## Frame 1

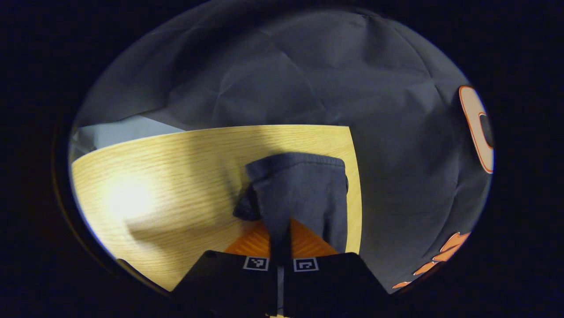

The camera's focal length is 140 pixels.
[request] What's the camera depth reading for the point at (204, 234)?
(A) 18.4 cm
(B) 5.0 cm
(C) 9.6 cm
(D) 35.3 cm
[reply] C
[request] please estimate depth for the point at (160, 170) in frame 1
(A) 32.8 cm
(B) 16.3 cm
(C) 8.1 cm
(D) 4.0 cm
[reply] C
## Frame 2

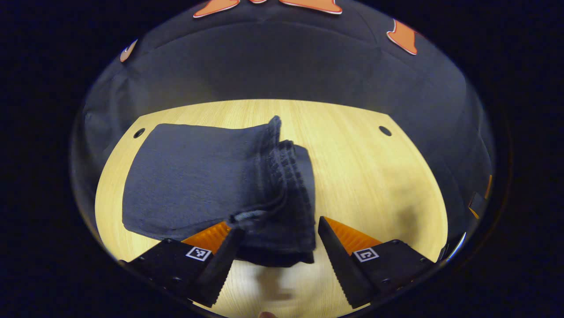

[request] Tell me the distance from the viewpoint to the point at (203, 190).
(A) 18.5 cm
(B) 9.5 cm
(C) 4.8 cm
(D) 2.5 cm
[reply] A
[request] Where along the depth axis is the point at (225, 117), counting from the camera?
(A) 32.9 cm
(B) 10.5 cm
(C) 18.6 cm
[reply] A
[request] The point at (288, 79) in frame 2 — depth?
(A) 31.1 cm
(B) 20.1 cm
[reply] A
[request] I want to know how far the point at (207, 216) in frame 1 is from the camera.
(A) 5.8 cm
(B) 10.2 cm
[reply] B
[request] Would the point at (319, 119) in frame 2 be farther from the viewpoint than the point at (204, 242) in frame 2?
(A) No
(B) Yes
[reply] B
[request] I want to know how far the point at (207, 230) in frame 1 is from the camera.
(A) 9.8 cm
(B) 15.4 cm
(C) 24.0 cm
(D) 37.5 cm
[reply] A
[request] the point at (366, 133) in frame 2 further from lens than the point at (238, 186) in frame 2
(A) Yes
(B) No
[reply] A
